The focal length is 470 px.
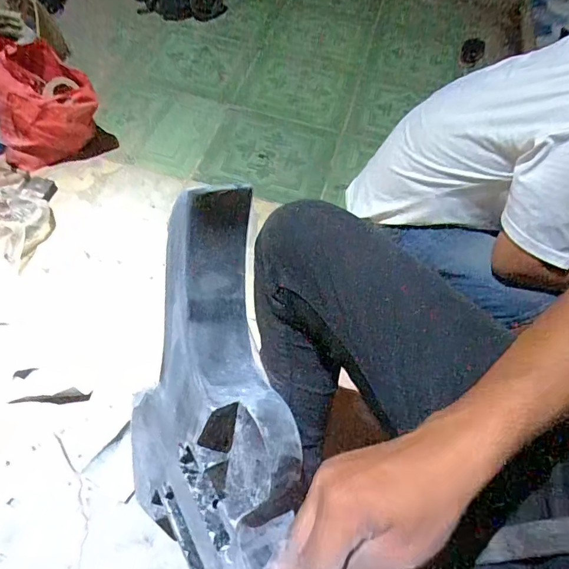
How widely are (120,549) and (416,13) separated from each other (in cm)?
191.3

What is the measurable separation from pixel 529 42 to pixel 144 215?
175.6 centimetres

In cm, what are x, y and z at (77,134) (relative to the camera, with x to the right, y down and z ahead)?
(-56.6, -41.1, 126.0)

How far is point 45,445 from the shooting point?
20.98 inches

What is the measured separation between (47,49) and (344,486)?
4.355ft

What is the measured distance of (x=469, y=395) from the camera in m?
0.325

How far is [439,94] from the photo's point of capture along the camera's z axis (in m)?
0.928

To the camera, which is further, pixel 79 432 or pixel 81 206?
pixel 81 206

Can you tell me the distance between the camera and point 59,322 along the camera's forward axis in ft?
3.562

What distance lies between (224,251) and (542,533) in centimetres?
32.5

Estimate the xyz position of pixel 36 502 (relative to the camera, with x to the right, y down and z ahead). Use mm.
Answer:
(-271, 238, 498)

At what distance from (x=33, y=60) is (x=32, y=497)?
1162 mm

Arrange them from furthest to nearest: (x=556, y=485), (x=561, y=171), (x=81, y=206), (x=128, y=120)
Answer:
1. (x=128, y=120)
2. (x=81, y=206)
3. (x=561, y=171)
4. (x=556, y=485)

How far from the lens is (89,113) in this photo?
4.137ft

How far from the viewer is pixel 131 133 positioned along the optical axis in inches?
55.85

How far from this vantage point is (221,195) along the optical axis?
25.4 cm

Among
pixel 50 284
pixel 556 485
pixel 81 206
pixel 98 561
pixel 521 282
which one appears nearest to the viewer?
pixel 556 485

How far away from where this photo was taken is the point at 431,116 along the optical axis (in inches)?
34.43

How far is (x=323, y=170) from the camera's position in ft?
4.580

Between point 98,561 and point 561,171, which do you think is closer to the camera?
point 98,561

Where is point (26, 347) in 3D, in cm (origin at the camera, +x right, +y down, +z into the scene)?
(-58.1, 14.2, 102.8)

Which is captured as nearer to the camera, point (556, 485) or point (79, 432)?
point (556, 485)

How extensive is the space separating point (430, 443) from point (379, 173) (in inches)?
29.75
